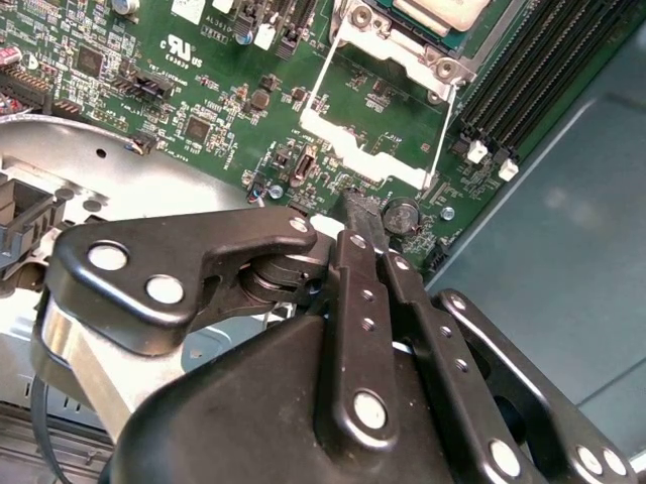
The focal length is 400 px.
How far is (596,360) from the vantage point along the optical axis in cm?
13.8

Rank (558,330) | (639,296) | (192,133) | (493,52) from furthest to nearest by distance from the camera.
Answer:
(192,133) → (493,52) → (558,330) → (639,296)

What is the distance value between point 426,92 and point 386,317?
147mm

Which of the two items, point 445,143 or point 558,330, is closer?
point 558,330

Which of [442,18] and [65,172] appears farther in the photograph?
[65,172]

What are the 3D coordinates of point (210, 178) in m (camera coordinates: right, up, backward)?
(-0.068, 0.037, -0.242)

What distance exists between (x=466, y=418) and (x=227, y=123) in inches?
7.22

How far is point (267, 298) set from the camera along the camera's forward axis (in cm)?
11.2

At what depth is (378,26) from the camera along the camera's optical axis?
17.9 cm

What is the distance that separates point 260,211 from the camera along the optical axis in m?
0.11

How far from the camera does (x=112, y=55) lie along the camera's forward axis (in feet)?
0.63

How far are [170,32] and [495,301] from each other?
20.3 cm

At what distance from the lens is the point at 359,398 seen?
2.50 inches

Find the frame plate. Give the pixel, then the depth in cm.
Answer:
(348, 150), 15.9 cm

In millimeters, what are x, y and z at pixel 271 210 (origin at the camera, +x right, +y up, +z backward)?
(-15, 9, -116)

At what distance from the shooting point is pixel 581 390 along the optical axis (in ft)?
0.45

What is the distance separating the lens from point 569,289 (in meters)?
0.16

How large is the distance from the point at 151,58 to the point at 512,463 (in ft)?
0.69
